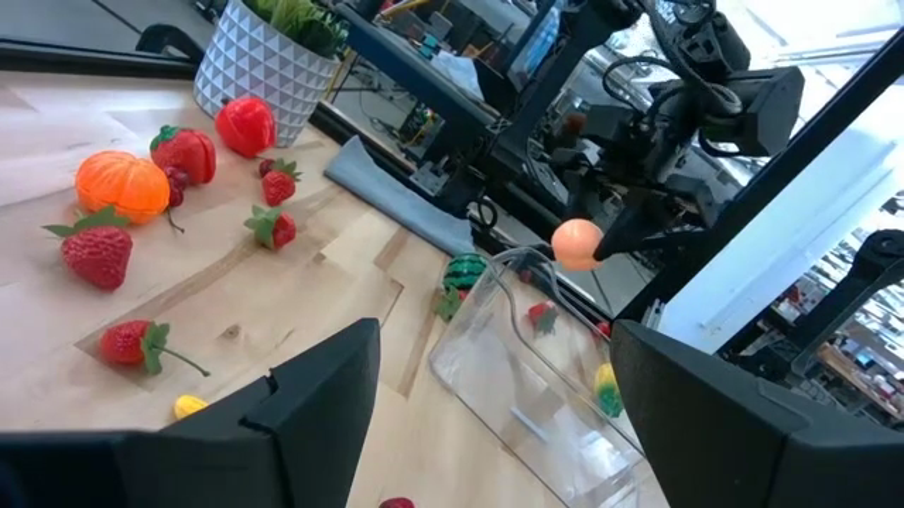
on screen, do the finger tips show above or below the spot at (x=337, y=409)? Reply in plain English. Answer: In the photo, the finger tips are above the spot at (x=337, y=409).
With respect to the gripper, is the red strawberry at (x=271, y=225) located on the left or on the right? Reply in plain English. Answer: The red strawberry at (x=271, y=225) lies to the gripper's left.
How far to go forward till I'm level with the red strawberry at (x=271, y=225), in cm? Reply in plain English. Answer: For the fingertips to be even with the red strawberry at (x=271, y=225), the arm must advance 22.0 cm.
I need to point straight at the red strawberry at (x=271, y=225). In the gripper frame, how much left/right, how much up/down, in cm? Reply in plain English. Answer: Aligning the claw with the red strawberry at (x=271, y=225) in the end effector's frame takes 14.3 cm left and 3.4 cm down.
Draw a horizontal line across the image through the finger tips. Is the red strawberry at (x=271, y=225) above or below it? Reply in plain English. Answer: In the image, the red strawberry at (x=271, y=225) is above the finger tips.
